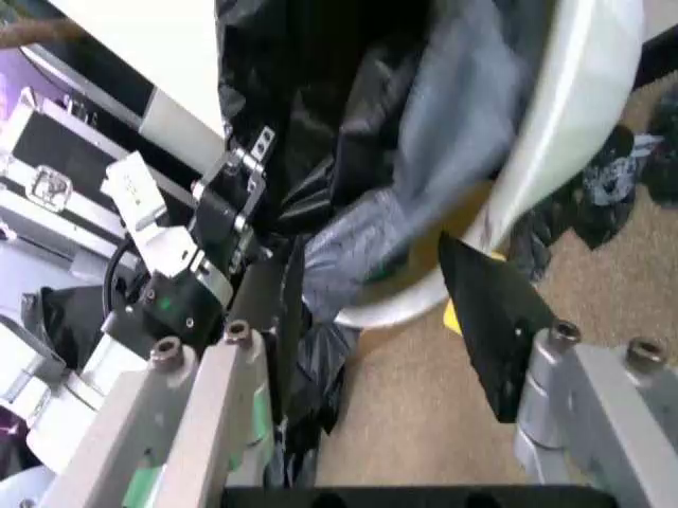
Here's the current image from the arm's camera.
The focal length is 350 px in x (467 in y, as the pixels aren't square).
Q: What's the 3D distance the point at (553, 258) to the point at (387, 391) in inches? Use a full sentence.
A: The segment joining the point at (553, 258) and the point at (387, 391) has a length of 12.3 inches.
Q: Looking at this photo, what's the depth of the point at (387, 391) in inches? Use a full sentence.
A: The point at (387, 391) appears at a camera distance of 24.4 inches.
Q: Please tell me whether the point at (232, 155) or the point at (621, 264) is farther from the camera. Use a full sentence.
A: From the camera's viewpoint, the farther of the point at (232, 155) and the point at (621, 264) is the point at (621, 264).
Q: Please determine how far apart the point at (637, 303) and the point at (582, 217) are. I need it in inches. Use a full sentence.
A: The estimated distance from the point at (582, 217) to the point at (637, 303) is 4.4 inches.
Q: Pick the farther one: the point at (553, 258) or the point at (640, 241). Use a full sentence.
A: Of the pair the point at (553, 258) and the point at (640, 241), the one farther out is the point at (553, 258).
Q: farther from camera: the point at (582, 217) or the point at (637, 303)? Use a full sentence.
A: Of the point at (582, 217) and the point at (637, 303), the camera is farther from the point at (582, 217).
Q: Distance of the point at (232, 155) relative to the point at (621, 264) in inches? Use a full sentence.
A: The distance separating the point at (621, 264) and the point at (232, 155) is roughly 17.8 inches.
